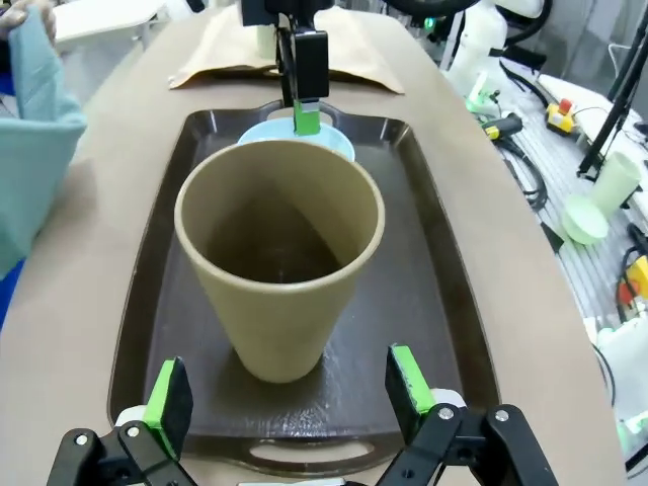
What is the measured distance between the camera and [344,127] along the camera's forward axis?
0.454 metres

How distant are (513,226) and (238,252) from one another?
33.3cm

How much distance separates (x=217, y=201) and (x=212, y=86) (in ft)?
1.401

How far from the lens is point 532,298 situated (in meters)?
0.334

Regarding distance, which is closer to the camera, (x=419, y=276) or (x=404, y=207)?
(x=419, y=276)

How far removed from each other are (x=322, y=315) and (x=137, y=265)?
7.69 inches

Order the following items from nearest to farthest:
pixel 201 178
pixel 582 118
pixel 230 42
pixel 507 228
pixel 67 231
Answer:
pixel 201 178
pixel 67 231
pixel 507 228
pixel 230 42
pixel 582 118

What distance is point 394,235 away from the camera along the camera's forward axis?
36.2 centimetres

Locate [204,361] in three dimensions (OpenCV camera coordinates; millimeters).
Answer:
(-85, 85, 263)

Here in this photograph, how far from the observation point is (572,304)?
33.3 centimetres

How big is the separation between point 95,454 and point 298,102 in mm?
296

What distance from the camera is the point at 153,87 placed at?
0.514 m

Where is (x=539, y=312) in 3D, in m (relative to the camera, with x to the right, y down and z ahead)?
(0.227, 0.063, 0.324)

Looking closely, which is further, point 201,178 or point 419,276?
point 419,276

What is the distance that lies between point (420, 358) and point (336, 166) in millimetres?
183

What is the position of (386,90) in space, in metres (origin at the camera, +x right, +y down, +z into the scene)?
(0.116, -0.264, 0.561)

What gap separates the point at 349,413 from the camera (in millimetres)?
250

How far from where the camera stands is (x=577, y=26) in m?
2.369

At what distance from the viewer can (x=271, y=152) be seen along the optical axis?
178 mm

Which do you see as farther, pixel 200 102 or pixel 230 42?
pixel 230 42

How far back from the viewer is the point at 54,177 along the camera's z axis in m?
0.303

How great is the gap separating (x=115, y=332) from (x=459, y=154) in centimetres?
46.2

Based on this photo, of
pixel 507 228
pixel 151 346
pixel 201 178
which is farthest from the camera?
pixel 507 228
